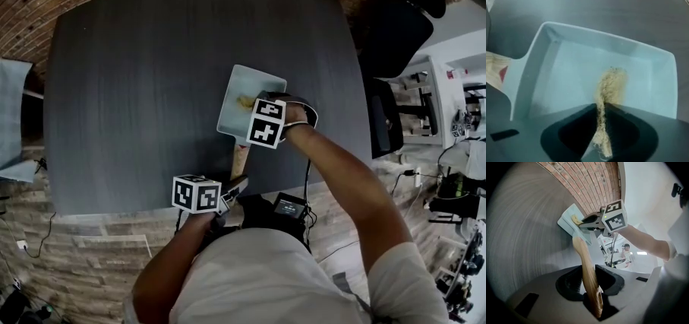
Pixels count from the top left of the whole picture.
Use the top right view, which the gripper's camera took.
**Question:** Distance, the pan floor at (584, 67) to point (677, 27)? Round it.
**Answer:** about 28 cm

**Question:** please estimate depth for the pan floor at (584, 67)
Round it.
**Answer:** about 13 cm

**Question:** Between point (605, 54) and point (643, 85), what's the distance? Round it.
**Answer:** about 8 cm

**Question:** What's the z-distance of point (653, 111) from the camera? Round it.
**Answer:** about 12 cm

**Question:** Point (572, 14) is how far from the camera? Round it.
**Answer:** about 14 cm

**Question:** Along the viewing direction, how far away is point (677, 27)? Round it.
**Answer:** about 15 cm

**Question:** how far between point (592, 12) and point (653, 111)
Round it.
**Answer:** about 21 cm

